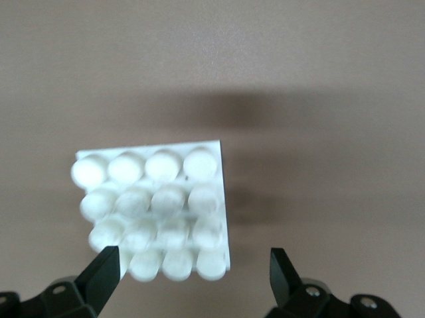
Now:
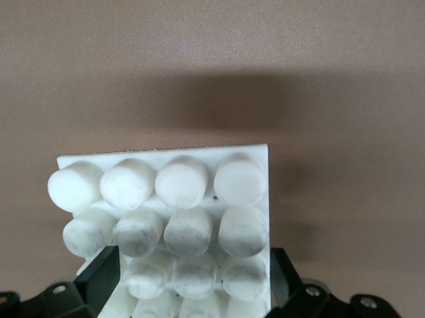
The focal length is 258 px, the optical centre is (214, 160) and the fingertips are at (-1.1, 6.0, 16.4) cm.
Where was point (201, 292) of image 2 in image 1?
[177, 243]
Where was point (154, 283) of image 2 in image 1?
[145, 239]
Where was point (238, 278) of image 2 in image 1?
[202, 233]
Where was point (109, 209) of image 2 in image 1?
[113, 186]
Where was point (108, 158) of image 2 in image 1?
[113, 151]
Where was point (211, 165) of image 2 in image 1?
[182, 155]
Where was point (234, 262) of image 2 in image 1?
[199, 221]
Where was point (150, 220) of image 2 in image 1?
[141, 194]
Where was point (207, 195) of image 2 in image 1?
[180, 174]
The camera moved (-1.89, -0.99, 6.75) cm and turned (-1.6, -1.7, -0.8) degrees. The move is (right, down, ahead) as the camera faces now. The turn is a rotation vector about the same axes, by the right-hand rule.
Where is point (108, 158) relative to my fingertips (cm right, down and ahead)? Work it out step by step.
Match in image 1: (113, 151)
Lens distortion: small, but the point shifts too little to triangulate reliably
Depth by eye ≈ 15.1 cm
Right of the camera = (x - centre x) × depth / focal length = (108 - 214) × 15.1 / 258 = -6.2 cm
Down from the camera = (y - centre y) × depth / focal length = (158 - 160) × 15.1 / 258 = -0.1 cm
Offset = (right, down, depth) - fingertips = (-6.2, -0.1, 15.1) - (-1.1, 6.0, 16.4) = (-5.1, -6.1, -1.3) cm
Would the fingertips close on that exact spot? no
